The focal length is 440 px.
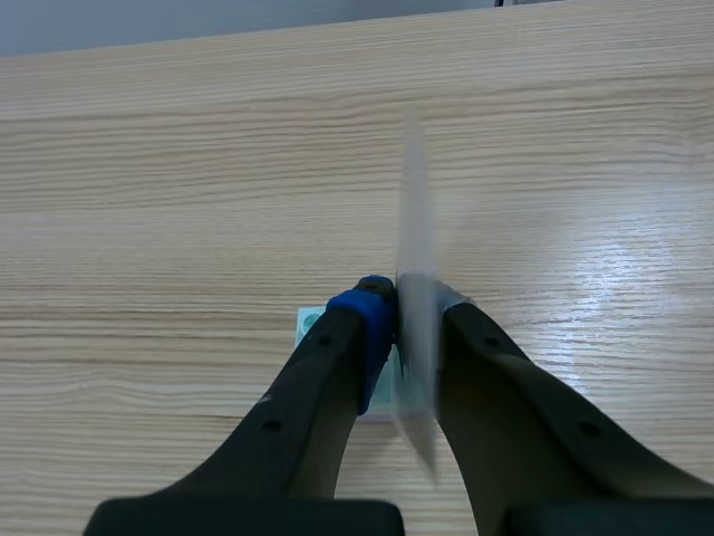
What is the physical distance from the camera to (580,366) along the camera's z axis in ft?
0.541

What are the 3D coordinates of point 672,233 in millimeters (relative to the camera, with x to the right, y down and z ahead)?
(133, -18, 185)

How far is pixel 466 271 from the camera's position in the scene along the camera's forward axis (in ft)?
0.628

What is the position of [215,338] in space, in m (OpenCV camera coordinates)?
(-0.065, 0.028, 0.195)

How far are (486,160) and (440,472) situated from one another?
0.483ft

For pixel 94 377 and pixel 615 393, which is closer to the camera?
pixel 615 393

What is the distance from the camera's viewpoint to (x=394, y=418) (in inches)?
6.47

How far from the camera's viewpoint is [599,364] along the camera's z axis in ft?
0.539

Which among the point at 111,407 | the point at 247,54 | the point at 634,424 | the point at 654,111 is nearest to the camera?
the point at 634,424

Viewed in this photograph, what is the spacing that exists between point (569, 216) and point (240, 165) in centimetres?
17.2

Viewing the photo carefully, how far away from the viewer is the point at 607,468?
0.059 meters

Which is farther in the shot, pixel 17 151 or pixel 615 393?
pixel 17 151

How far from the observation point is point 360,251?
205 millimetres

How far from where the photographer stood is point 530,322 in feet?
0.579

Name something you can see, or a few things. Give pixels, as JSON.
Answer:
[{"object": "thin clear card", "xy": [415, 223]}]

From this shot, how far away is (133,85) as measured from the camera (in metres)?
0.297

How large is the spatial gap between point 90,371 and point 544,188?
0.741 ft

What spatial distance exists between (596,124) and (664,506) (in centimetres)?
21.8
